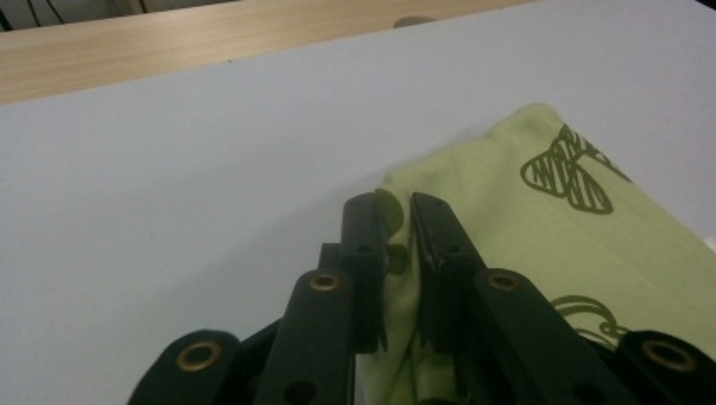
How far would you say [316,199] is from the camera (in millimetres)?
139

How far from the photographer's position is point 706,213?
0.163m

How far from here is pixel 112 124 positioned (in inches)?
5.85

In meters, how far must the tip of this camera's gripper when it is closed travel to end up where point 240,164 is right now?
0.068

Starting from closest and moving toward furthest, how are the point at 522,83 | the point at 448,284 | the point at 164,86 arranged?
the point at 448,284 < the point at 164,86 < the point at 522,83

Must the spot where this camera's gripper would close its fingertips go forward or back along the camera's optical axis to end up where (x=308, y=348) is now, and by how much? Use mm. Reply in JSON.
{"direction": "back", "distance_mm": 58}

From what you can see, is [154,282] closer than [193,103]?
Yes

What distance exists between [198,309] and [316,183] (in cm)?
6.2

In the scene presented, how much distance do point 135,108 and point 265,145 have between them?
5.9cm

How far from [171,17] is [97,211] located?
0.569 ft

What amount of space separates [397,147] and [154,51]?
0.163 metres

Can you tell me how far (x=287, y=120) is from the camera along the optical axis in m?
0.163

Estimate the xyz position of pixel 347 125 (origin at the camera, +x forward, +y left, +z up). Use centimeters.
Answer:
(16.6, 0.5, 3.5)

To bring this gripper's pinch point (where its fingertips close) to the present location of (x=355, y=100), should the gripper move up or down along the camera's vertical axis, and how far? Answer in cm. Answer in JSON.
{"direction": "up", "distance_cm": 5.7}

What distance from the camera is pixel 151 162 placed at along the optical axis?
0.140 meters

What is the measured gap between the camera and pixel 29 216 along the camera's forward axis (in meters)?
0.120

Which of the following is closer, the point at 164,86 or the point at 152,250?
the point at 152,250

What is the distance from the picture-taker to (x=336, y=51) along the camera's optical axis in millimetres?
201

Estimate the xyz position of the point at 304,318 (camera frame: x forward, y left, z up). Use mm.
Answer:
(61, 9, -19)

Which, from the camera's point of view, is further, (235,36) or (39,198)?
(235,36)

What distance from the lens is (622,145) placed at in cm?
18.5

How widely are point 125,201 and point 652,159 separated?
0.235m

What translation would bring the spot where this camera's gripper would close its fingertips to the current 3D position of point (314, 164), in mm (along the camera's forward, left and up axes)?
(36, 27, 23)

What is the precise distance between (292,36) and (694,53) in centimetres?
28.3

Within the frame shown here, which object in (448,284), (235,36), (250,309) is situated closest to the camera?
(448,284)

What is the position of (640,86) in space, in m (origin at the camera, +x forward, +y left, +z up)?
(0.222, -0.173, 0.071)

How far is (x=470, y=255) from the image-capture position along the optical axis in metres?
0.076
